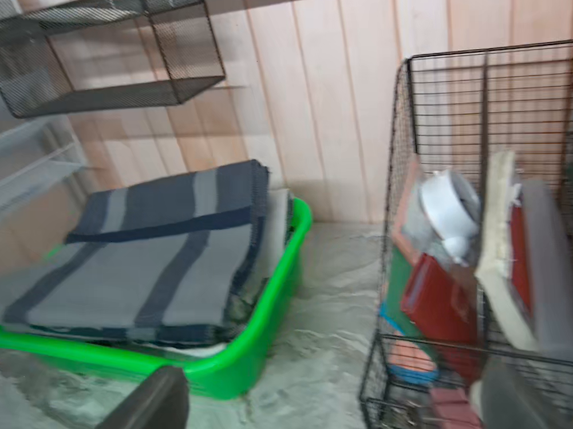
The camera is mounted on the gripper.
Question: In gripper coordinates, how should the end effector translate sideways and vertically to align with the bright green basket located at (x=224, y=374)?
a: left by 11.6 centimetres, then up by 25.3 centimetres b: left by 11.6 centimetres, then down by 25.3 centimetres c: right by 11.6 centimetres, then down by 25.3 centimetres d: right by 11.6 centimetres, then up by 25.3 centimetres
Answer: b

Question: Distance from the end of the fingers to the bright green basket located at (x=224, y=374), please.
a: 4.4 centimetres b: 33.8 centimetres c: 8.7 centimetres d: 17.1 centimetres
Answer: b

